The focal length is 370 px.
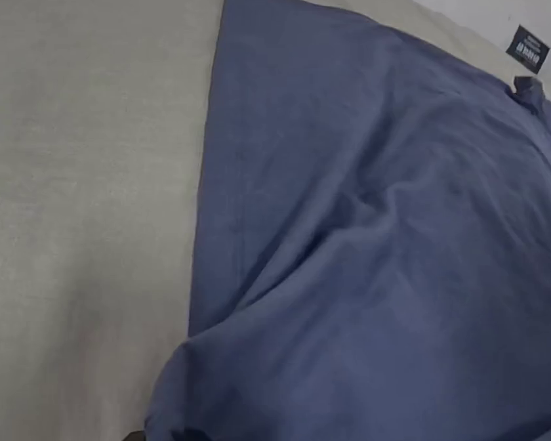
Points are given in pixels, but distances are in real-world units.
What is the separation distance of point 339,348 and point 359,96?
19.3 centimetres

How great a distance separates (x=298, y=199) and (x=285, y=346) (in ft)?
0.24

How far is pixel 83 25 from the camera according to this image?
0.25 meters

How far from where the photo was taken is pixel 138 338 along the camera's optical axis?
0.12m

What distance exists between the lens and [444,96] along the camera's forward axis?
13.90 inches

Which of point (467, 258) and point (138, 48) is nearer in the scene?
point (467, 258)

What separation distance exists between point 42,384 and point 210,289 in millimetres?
72

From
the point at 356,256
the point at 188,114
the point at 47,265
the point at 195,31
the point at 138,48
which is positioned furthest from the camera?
the point at 195,31

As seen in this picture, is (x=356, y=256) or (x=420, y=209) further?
(x=420, y=209)

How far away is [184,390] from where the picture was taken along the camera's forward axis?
11.6 cm

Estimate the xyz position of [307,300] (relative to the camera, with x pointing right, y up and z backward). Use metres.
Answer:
(0.014, -0.033, -0.153)

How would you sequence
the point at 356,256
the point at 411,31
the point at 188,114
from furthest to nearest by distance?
the point at 411,31
the point at 188,114
the point at 356,256

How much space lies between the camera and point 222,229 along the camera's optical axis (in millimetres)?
160

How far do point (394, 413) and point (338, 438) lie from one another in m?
0.03

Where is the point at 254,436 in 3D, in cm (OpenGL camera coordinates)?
(-0.4, -7.6, -12.0)

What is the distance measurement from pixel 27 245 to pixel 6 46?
191mm

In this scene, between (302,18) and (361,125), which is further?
(302,18)

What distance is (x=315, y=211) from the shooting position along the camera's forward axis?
18.0 centimetres

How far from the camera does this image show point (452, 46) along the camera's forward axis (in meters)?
0.57

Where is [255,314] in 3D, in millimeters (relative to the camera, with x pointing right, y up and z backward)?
(-7, -36, -141)

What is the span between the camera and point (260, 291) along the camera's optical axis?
0.15 m

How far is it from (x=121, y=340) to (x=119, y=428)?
0.103ft

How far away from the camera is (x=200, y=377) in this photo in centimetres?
12.1
